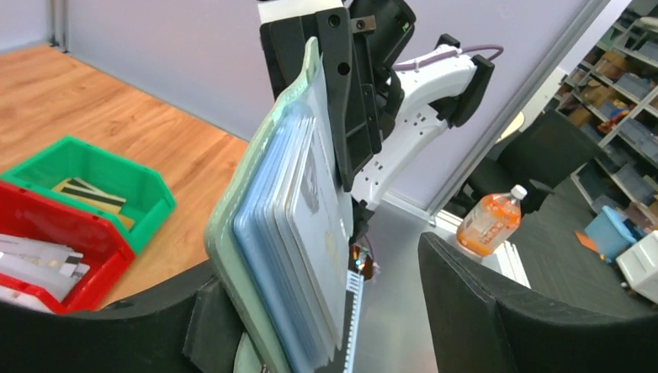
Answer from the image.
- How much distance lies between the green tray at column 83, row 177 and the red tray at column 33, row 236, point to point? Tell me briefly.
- ~12.3 cm
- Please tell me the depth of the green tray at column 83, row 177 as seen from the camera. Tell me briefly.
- 58.6 cm or so.
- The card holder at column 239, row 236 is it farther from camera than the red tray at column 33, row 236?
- no
